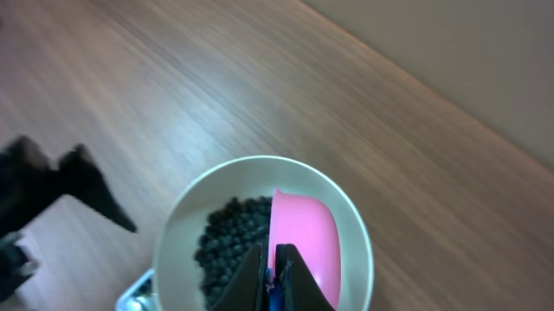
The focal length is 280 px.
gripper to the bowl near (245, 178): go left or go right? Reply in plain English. From the hand's current position, the bowl is to the left.
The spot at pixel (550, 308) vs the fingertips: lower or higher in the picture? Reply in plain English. The spot at pixel (550, 308) is lower in the picture.
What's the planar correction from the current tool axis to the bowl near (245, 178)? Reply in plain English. In the tool frame, pointing the fingers straight at the bowl near (245, 178) calls for a shift of 2.9cm to the left and 6.1cm down.
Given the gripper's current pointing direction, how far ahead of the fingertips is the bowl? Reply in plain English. For the fingertips to be even with the bowl, the arm must advance 16.4cm.
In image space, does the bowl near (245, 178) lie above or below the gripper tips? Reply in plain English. The bowl near (245, 178) appears above the gripper tips in the frame.
